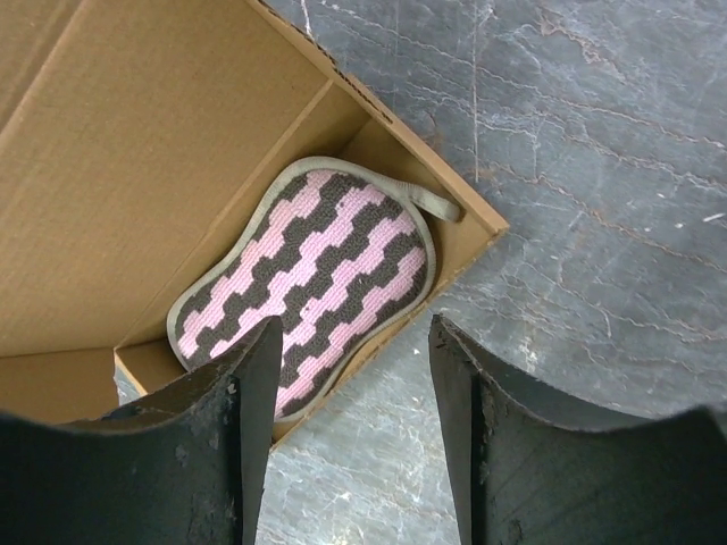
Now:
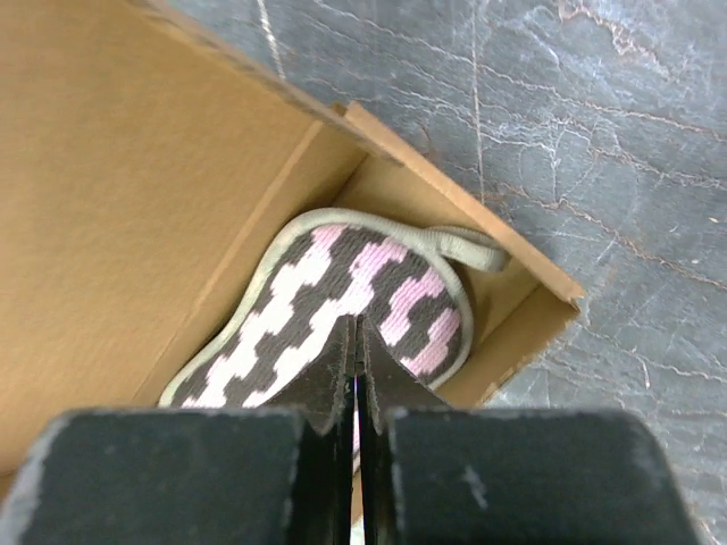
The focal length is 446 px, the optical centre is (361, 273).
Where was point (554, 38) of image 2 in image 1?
[537, 48]
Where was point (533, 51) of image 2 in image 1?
[520, 58]
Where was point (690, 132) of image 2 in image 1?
[642, 125]
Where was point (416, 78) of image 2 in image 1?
[427, 76]
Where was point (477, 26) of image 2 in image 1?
[477, 37]
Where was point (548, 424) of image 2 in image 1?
on the gripper
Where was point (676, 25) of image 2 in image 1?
[630, 43]
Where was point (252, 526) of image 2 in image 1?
on the gripper
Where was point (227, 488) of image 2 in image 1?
on the gripper
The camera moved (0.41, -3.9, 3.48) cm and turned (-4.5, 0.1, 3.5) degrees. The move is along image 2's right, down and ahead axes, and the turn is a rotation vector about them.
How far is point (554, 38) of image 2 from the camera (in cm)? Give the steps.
Same point in image 1: (537, 48)
Lens distortion: small
Without the rotation = (537, 48) rotated by (4.5, -0.1, -3.5) degrees = (528, -9)
Disparity in y = -9 - 38 = -47 px
Pixels from centre = -9 - 273 = -282 px
Depth = (focal length * move down - pixels from centre * move ahead) / disparity = (446 * (-3.9) - (-282) * 3.48) / (-47) = (-1739.4 - (-981.36)) / (-47) = -758.04 / (-47) = 16.1 cm
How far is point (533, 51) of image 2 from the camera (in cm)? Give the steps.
Same point in image 1: (520, 58)
Lens distortion: small
Without the rotation = (520, 58) rotated by (4.5, -0.1, -3.5) degrees = (511, 3)
Disparity in y = 3 - 51 = -48 px
Pixels from centre = 3 - 273 = -270 px
Depth = (focal length * move down - pixels from centre * move ahead) / disparity = (446 * (-3.9) - (-270) * 3.48) / (-48) = (-1739.4 - (-939.6)) / (-48) = -799.8 / (-48) = 16.7 cm
